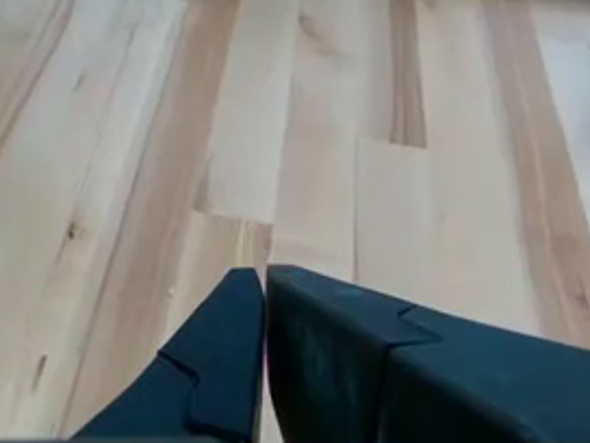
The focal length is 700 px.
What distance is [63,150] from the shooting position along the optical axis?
0.388m

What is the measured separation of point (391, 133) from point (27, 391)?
265mm

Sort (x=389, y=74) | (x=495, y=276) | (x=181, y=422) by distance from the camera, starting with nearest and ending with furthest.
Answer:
1. (x=181, y=422)
2. (x=495, y=276)
3. (x=389, y=74)

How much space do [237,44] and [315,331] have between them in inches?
16.57

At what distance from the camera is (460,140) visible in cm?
45.6

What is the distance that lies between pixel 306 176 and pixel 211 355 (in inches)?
13.32

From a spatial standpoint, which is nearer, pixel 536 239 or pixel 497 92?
pixel 536 239

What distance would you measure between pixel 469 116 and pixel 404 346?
0.423 m

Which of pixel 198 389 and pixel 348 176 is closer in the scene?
pixel 198 389

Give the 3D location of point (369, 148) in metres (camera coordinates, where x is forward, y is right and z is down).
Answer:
(0.435, 0.044, -0.044)

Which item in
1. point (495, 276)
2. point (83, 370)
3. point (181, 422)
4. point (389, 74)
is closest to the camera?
point (181, 422)

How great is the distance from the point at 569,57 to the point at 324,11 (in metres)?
0.181

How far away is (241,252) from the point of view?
0.367m

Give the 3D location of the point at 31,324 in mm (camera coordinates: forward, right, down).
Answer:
(317, -123, 48)

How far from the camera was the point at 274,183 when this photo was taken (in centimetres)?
40.3

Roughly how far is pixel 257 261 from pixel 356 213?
6.9cm

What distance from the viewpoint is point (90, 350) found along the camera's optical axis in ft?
1.032

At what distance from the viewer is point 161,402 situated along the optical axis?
65 mm

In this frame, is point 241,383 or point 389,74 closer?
point 241,383

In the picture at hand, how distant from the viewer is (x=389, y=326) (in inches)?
2.98

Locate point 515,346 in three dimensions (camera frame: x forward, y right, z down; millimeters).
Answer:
(68, 20, 11)

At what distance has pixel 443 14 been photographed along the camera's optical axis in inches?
21.60

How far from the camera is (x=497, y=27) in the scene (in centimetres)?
55.0
